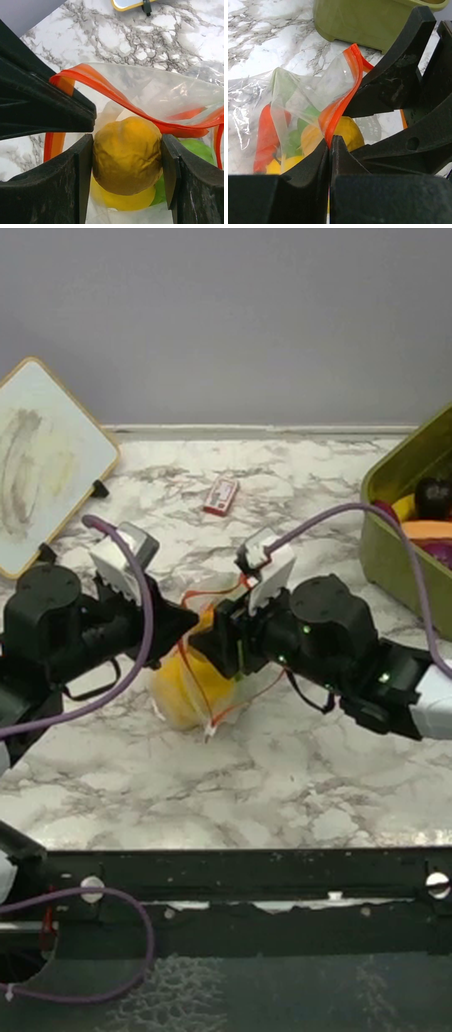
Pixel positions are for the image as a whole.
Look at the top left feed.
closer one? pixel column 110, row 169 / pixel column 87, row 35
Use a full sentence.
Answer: Depth-wise, of pixel column 110, row 169 and pixel column 87, row 35, the nearer is pixel column 110, row 169.
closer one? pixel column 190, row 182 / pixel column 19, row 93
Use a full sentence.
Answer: Depth-wise, of pixel column 190, row 182 and pixel column 19, row 93, the nearer is pixel column 190, row 182.
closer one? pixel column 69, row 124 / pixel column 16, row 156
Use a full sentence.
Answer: Depth-wise, of pixel column 69, row 124 and pixel column 16, row 156, the nearer is pixel column 69, row 124.
